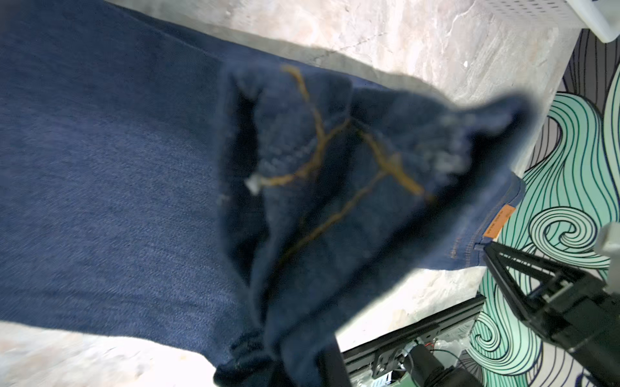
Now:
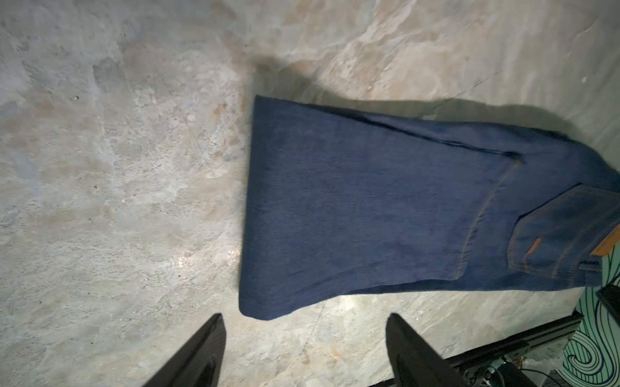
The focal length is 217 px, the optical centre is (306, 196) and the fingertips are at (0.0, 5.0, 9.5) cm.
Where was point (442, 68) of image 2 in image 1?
[319, 13]
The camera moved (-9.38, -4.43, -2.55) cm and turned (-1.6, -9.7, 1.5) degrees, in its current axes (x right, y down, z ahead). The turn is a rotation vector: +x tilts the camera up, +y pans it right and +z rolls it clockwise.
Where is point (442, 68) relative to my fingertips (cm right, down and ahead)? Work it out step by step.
In image 1: (319, 13)
Lens distortion: small
Without the rotation = (319, 13) rotated by (1.6, 9.7, -1.5) degrees = (352, -3)
Shift in x = 352 − 442 = -90 px
Pixels from centre = 352 − 306 = 46 px
Depth = (focal length × move right − pixels from centre × move ahead) / shift = (217 × (-9.38) − 46 × (-2.55)) / (-90) = (-2035.46 − (-117.3)) / (-90) = -1918.16 / (-90) = 21.3 cm
Right of the camera ≈ 13.4 cm
Down from the camera ≈ -11.8 cm
From the fingertips = (right, down, depth) − fingertips = (13.4, -11.8, 21.3) − (0.0, 5.0, 9.5) = (13.4, -16.8, 11.8) cm
Between the fingers? no
